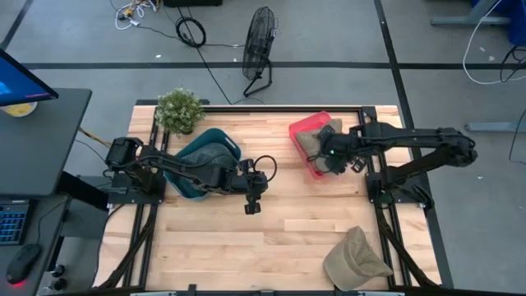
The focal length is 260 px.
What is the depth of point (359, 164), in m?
0.828
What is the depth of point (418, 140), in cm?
64.6
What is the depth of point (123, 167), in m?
0.657
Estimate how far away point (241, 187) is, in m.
0.736
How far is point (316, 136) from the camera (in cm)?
81.9
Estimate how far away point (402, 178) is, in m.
0.878
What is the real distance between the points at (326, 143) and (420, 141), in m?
0.226
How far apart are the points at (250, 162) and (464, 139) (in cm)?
61.0
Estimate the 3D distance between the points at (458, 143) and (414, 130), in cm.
10.3
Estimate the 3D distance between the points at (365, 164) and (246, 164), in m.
0.385
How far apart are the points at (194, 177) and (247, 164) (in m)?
0.216
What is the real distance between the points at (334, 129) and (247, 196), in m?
0.353
